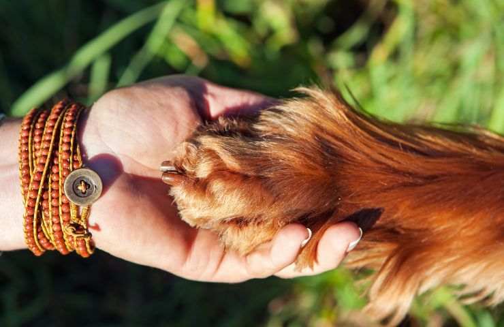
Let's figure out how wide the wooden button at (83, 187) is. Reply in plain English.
The physical width of the wooden button at (83, 187) comes out to 1.6 cm.
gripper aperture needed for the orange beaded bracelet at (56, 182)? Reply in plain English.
In reality, the orange beaded bracelet at (56, 182) is 3.3 cm wide.
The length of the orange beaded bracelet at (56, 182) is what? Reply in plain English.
Judging from the image, the orange beaded bracelet at (56, 182) is about 6.1 cm long.
